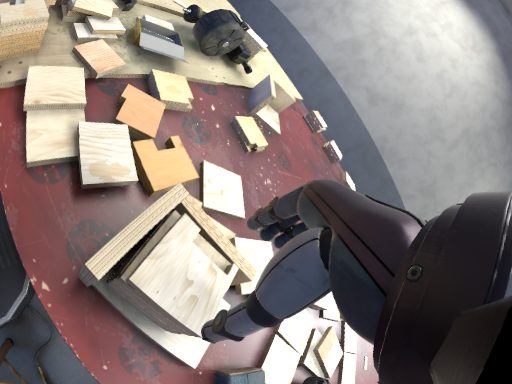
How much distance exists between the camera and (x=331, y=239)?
2.89 inches

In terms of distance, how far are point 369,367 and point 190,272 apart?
0.755 m

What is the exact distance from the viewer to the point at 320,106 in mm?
1893

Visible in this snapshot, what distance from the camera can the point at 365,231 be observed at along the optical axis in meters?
0.061

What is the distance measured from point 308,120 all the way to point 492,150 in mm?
1799

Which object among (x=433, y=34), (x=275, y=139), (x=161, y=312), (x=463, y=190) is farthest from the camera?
(x=463, y=190)

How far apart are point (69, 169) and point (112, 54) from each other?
0.228 meters

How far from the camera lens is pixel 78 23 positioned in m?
0.246

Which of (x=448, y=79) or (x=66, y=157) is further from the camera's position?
(x=448, y=79)

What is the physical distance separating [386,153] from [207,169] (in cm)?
182.7

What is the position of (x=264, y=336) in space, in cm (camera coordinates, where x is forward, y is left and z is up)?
(32.4, -1.4, -23.7)

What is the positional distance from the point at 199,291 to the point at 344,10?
2.293 m

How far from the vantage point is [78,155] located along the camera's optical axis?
214mm

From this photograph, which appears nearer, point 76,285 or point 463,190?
point 76,285

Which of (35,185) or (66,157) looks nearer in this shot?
(35,185)

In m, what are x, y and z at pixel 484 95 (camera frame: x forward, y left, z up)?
(1.094, -1.906, 0.805)

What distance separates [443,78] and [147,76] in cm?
209.1

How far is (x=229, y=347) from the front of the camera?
10.67 inches

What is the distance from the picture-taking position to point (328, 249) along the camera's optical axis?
0.072 m

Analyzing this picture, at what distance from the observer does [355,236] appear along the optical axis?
0.062m

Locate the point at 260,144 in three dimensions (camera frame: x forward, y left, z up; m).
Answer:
(0.529, -0.011, 0.111)

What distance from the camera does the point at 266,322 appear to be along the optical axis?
0.082 meters

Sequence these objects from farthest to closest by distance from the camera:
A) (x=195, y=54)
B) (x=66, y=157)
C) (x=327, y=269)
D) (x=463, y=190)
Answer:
(x=463, y=190) > (x=195, y=54) > (x=66, y=157) > (x=327, y=269)
